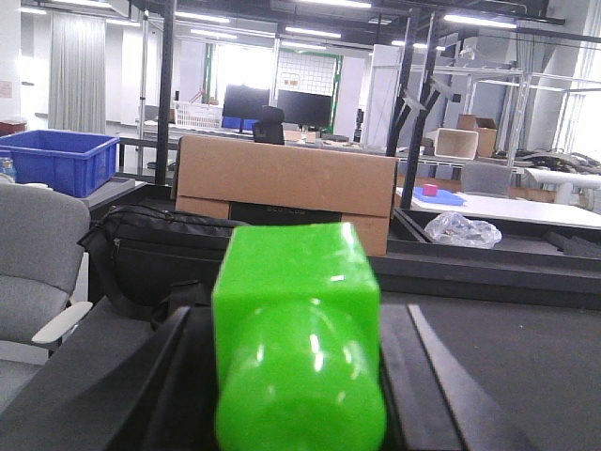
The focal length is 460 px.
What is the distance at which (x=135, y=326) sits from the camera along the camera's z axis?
745 millimetres

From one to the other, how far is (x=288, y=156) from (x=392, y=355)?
0.869m

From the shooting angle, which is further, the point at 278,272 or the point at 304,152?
the point at 304,152

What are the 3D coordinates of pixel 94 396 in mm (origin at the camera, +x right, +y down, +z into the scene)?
(-32, 31, 76)

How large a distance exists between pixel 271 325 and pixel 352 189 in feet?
2.938

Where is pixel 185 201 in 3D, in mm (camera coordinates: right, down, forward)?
(-212, -7, 951)

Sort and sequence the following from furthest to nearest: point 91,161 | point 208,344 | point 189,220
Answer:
1. point 91,161
2. point 189,220
3. point 208,344

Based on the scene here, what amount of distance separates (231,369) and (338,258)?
0.095 ft

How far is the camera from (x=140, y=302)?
80.6 cm

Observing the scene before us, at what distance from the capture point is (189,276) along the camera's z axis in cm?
80.4

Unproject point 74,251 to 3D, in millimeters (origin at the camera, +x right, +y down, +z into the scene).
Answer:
(-532, 116, 1159)

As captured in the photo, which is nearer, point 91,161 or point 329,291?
point 329,291

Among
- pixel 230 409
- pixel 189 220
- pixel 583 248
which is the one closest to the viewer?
pixel 230 409

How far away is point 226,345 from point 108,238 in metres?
0.772

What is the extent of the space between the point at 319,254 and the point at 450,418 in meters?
0.037

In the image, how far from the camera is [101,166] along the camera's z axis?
5.281 feet

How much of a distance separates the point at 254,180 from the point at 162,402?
875 mm

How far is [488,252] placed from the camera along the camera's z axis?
124.6cm

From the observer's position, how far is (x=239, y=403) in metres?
0.074

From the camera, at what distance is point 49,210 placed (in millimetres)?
1171

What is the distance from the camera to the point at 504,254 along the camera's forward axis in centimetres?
124.9

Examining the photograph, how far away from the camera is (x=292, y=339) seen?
0.250ft

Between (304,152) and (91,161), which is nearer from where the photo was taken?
(304,152)
